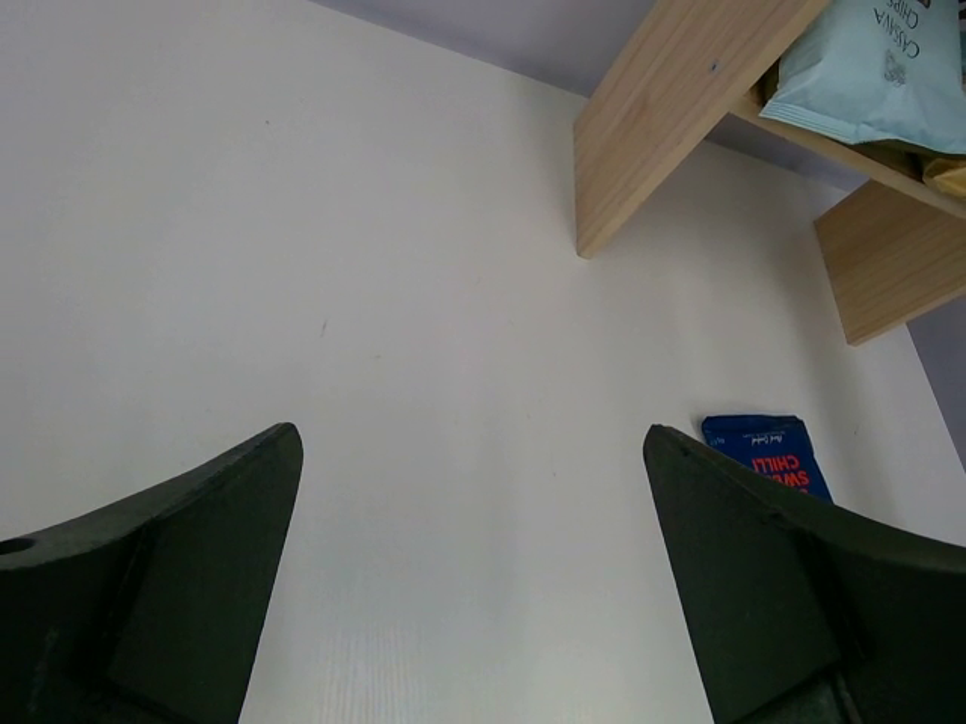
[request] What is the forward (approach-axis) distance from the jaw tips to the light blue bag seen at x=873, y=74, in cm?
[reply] 34.3 cm
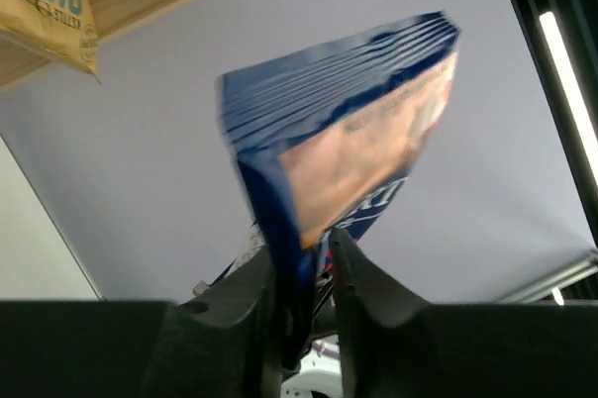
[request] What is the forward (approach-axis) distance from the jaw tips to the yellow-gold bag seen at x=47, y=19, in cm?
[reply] 32.3 cm
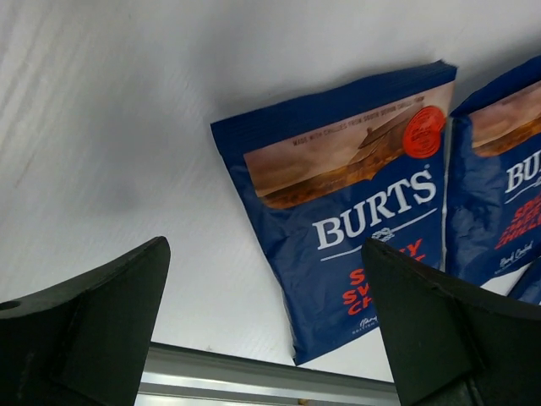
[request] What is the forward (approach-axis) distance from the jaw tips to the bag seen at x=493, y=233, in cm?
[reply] 6.0 cm
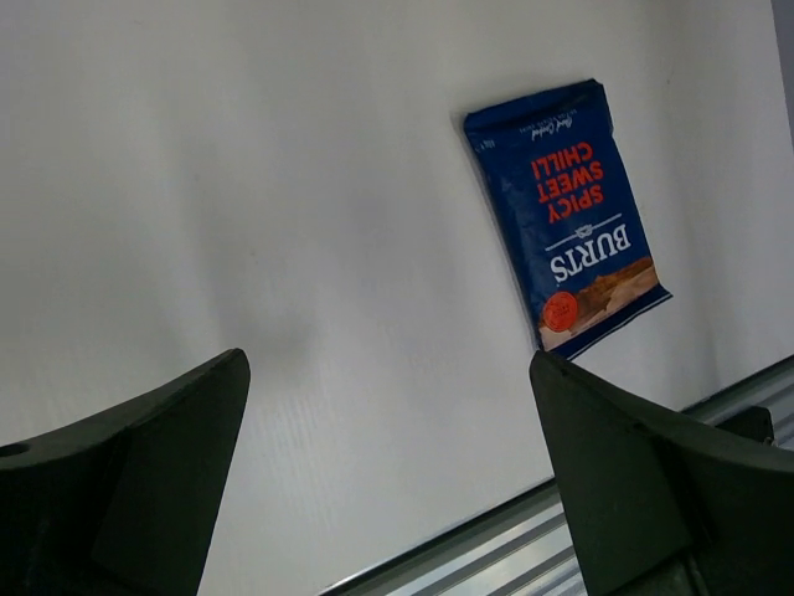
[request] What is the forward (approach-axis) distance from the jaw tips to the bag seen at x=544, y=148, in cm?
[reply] 22.8 cm
